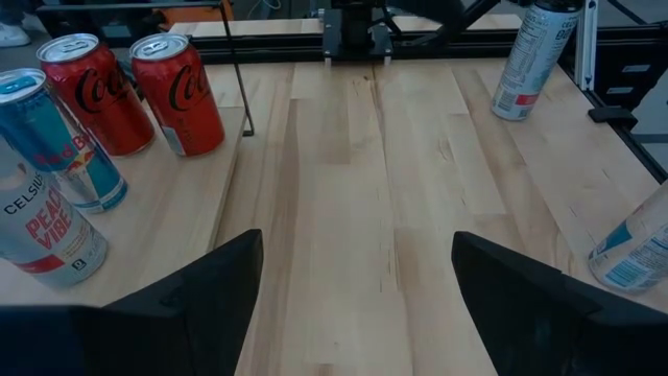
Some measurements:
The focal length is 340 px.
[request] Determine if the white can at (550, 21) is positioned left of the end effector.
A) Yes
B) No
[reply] B)
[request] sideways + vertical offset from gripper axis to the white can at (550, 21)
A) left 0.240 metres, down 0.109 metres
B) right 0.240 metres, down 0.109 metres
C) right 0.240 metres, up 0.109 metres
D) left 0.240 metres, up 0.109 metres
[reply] C)
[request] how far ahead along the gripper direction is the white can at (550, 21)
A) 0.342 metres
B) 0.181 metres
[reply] A)
